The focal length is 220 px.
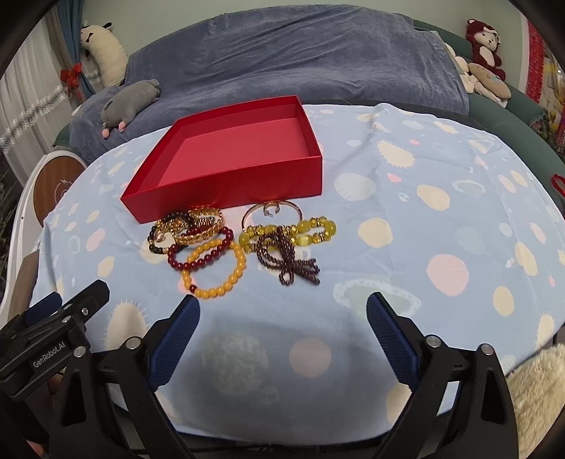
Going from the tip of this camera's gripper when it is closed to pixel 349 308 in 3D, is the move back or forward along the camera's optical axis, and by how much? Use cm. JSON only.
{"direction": "forward", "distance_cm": 2.7}

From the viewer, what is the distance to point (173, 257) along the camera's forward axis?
19.8cm

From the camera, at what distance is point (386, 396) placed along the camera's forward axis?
0.359 ft

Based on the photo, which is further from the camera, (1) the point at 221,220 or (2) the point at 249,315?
(1) the point at 221,220

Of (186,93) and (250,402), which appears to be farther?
(186,93)

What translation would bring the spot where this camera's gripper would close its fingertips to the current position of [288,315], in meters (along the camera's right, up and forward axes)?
(0.003, -0.023, 0.030)

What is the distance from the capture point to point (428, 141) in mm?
300

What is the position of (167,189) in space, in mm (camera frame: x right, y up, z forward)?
(-126, 52, 210)

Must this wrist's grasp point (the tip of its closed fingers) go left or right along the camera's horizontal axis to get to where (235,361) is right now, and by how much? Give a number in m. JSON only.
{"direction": "left", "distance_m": 0.037}

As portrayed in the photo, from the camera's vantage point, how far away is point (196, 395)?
0.124 meters

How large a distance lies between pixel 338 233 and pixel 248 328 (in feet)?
0.379

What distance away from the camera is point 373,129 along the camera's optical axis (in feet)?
1.044

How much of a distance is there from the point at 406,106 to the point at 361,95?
1.432 ft

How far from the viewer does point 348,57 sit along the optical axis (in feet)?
2.841

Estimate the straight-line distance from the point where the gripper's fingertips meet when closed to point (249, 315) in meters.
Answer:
0.050

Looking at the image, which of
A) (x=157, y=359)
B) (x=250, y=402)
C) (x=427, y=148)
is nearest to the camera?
(x=157, y=359)

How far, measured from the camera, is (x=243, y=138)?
350mm

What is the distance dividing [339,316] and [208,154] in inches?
12.23

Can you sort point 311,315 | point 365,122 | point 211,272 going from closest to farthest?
point 311,315
point 211,272
point 365,122

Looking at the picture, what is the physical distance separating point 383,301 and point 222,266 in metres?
0.142

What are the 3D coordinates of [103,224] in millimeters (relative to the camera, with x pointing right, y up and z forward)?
(-289, 21, 265)

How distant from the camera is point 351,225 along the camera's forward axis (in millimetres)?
204

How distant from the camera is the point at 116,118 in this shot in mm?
785

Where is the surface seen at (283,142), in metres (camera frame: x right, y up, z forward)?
(-0.001, 0.150, 0.322)

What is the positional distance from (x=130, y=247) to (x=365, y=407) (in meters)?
0.292

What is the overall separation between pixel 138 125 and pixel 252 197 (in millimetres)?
1050

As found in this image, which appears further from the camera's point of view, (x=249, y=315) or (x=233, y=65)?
(x=233, y=65)
